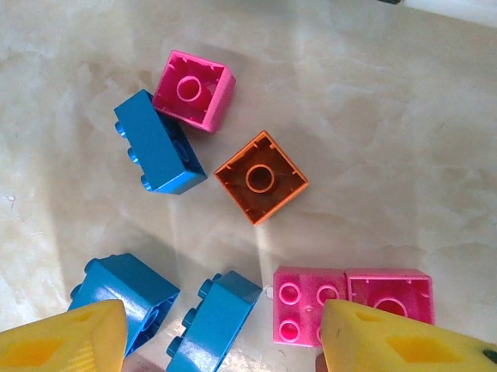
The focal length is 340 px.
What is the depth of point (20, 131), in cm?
22.4
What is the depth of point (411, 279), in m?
0.134
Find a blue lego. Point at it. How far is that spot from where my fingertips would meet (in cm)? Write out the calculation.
Where the fingertips would meet: pixel (224, 317), depth ≈ 9.3 cm
Blue lego: pixel (209, 328), depth ≈ 14.7 cm
Ahead = object depth − fingertip depth = 14.7 − 9.3 = 5.4 cm
Right of the fingertips ≈ -0.6 cm
Down from the fingertips ≈ 2.5 cm
Straight-line distance = √(ahead² + right² + down²) = √(5.4² + (-0.6)² + 2.5²) = 6.0 cm
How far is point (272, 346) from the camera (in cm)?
17.0
